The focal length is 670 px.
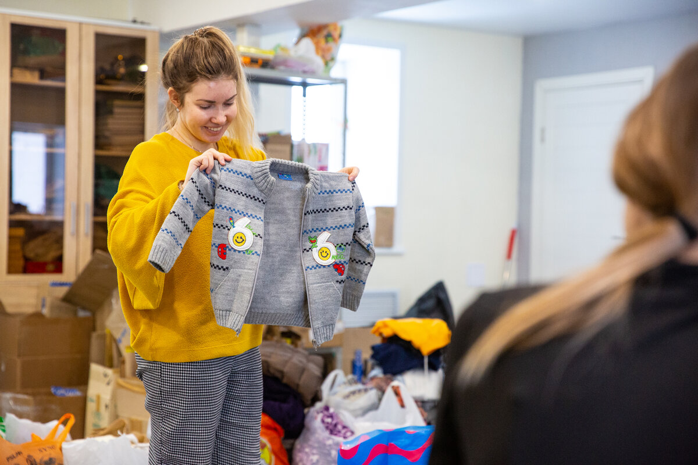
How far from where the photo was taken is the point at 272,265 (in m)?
1.56

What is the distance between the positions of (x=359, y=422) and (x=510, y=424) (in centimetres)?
214

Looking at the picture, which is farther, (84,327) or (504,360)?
(84,327)

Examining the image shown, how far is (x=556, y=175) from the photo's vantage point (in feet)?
16.7

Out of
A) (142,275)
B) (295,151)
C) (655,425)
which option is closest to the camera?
(655,425)

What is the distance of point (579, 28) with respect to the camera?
4887 mm

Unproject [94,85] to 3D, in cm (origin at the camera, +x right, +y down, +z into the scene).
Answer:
(-136, -79, 357)

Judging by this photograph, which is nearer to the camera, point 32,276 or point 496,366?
point 496,366

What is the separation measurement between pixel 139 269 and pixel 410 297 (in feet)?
11.9

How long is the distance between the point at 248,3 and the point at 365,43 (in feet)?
5.13

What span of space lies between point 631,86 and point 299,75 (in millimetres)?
2597

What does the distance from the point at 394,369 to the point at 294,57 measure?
157 cm

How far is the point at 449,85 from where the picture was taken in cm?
498

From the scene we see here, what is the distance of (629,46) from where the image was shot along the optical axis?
465 centimetres

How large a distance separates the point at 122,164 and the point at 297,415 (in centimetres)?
184

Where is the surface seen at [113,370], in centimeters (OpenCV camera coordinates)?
(-101, 59, 287)

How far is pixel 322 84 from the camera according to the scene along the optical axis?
3.44 m

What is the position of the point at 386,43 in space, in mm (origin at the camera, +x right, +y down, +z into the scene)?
(265, -1332, 4715)

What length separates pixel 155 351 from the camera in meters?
1.44

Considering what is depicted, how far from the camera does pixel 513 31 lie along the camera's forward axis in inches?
201

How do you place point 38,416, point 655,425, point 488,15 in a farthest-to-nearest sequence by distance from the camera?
point 488,15
point 38,416
point 655,425

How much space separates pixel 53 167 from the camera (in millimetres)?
3566

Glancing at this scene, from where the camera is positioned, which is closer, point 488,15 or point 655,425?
point 655,425
